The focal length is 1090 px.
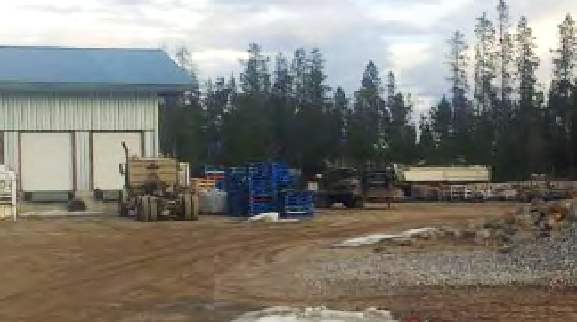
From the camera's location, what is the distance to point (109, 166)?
140ft

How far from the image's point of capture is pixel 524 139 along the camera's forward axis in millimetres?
79992

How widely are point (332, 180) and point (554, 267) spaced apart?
89.6ft

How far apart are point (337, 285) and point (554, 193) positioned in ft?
110

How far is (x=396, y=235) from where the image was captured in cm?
2697

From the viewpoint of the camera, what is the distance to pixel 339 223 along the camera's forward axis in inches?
1349

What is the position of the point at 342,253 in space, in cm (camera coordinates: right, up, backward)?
(115, -197, -2315)

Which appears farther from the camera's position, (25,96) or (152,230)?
(25,96)

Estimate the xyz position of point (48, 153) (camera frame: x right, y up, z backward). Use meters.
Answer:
(-9.27, 0.28, -42.04)

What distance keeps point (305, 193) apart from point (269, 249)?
1359 cm

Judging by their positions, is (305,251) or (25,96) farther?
(25,96)

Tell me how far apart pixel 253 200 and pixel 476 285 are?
2092cm

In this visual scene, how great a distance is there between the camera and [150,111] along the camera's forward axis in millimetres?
44130

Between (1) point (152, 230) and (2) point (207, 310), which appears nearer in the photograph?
(2) point (207, 310)

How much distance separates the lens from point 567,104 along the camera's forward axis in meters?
79.6

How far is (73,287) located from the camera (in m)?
18.3

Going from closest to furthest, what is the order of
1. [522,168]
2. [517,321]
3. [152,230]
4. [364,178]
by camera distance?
[517,321], [152,230], [364,178], [522,168]

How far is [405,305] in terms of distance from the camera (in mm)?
14916

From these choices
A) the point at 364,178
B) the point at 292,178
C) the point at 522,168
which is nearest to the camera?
the point at 292,178

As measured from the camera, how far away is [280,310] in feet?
44.8

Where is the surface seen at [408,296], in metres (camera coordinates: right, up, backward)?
(1.76, -1.98, -15.99)

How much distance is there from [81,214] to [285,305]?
2527 centimetres

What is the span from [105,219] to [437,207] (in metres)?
15.0
